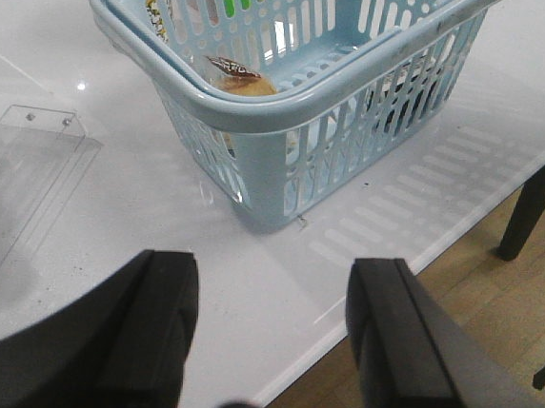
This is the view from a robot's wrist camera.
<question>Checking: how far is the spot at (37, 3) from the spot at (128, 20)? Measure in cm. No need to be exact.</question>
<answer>46 centimetres.</answer>
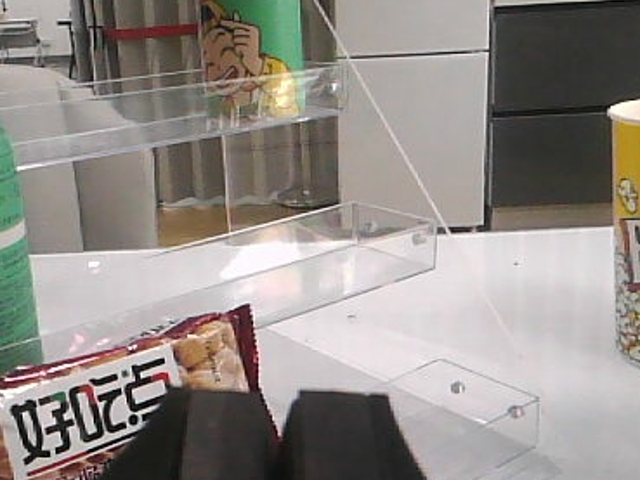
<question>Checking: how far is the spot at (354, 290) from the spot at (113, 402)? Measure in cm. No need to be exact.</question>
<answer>19 centimetres.</answer>
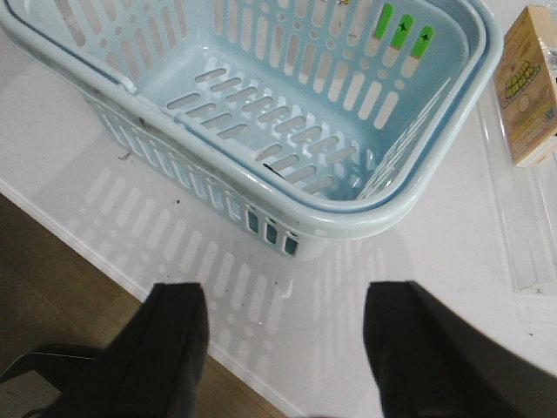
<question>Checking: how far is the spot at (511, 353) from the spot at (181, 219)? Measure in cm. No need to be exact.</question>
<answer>37 centimetres.</answer>
